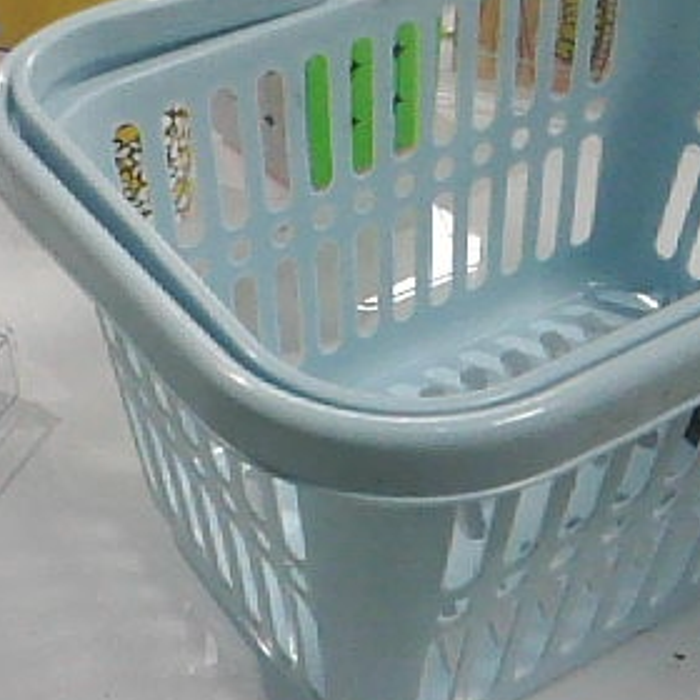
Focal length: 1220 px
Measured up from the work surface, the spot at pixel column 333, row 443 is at 18 centimetres.
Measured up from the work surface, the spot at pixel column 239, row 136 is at 13 centimetres.
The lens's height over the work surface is 36 centimetres.
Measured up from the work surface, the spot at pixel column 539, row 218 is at 5 centimetres.
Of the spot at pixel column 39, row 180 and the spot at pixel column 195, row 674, the spot at pixel column 195, row 674 is lower.
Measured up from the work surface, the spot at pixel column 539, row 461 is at 17 centimetres.
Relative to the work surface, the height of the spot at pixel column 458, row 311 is 2 centimetres.
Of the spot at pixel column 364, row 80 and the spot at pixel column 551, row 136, the spot at pixel column 551, row 136 is lower.
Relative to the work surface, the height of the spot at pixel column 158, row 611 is 0 centimetres.
